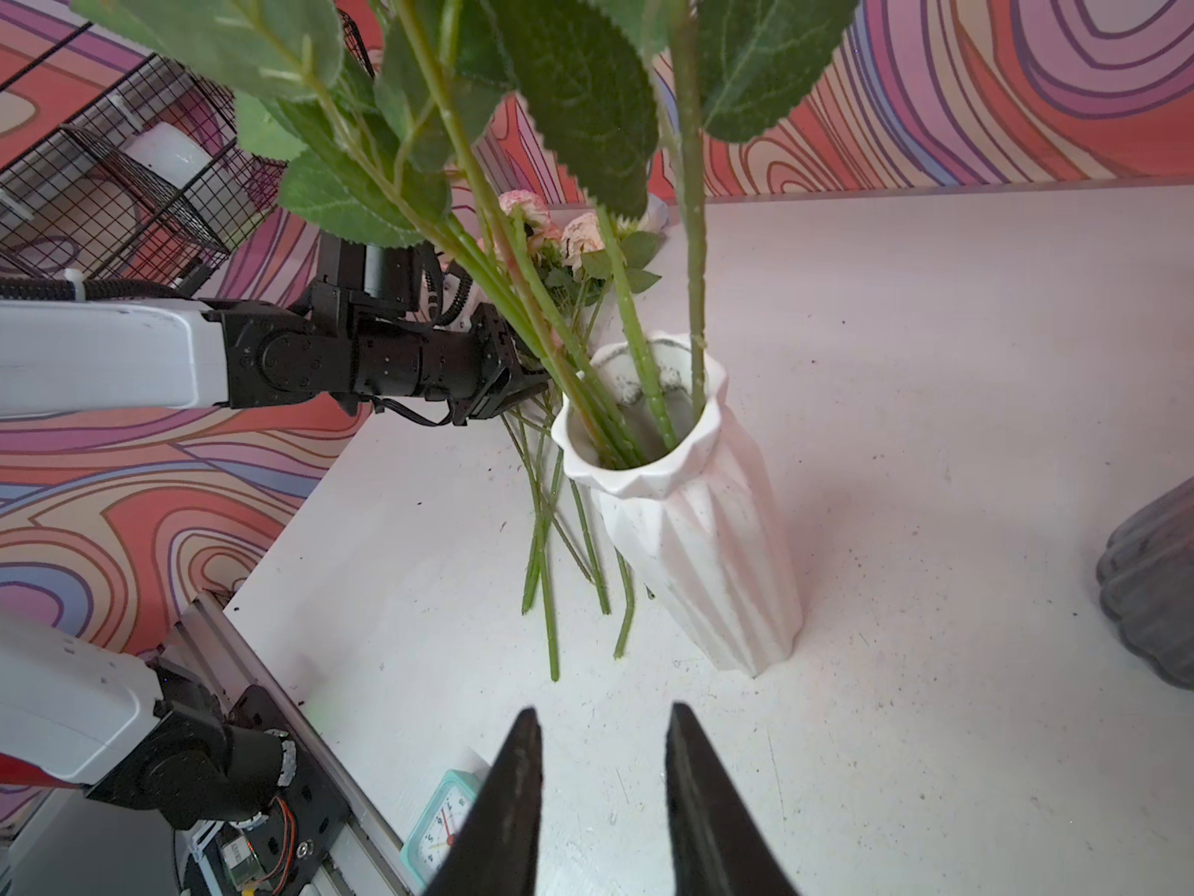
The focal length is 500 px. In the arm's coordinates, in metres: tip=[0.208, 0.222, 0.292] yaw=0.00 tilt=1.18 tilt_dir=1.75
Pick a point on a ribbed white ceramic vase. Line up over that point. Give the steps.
Ribbed white ceramic vase: pixel (691, 511)
Spot straight below the gripper: (776, 828)
Error right in the image ≈ 0.013 m (measured parallel to the ground, though from here the point appears left of the landing spot)
Error up in the image ≈ 0.083 m
Image right, in the arm's axes = (cos(yaw), sin(yaw)) = (cos(0.00), sin(0.00)) = (1.000, 0.000)
Image up, in the arm's axes = (-sin(yaw), cos(yaw)) = (0.000, 1.000)
Move = error right · image right + error up · image up = 0.013 · (1.000, 0.000) + 0.083 · (0.000, 1.000) = (0.013, 0.083) m
New position = tip + move = (0.208, 0.222) + (0.013, 0.083) = (0.221, 0.305) m
Length of the move = √(0.013² + 0.083²) = 0.084 m
Lined up before the move (within 0.02 m)? 0.084 ≥ 0.02, so no
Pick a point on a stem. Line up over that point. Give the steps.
Stem: pixel (641, 349)
Spot straight below the gripper: (776, 828)
Error right in the image ≈ 0.008 m (measured parallel to the ground, though from here the point appears left of the landing spot)
Error up in the image ≈ 0.137 m
Image right, in the arm's axes = (cos(yaw), sin(yaw)) = (cos(0.00), sin(0.00)) = (1.000, 0.000)
Image up, in the arm's axes = (-sin(yaw), cos(yaw)) = (0.000, 1.000)
Move = error right · image right + error up · image up = 0.008 · (1.000, 0.000) + 0.137 · (0.000, 1.000) = (0.008, 0.137) m
New position = tip + move = (0.208, 0.222) + (0.008, 0.137) = (0.216, 0.359) m
Length of the move = √(0.008² + 0.137²) = 0.137 m
Lined up before the move (within 0.02 m)? 0.137 ≥ 0.02, so no
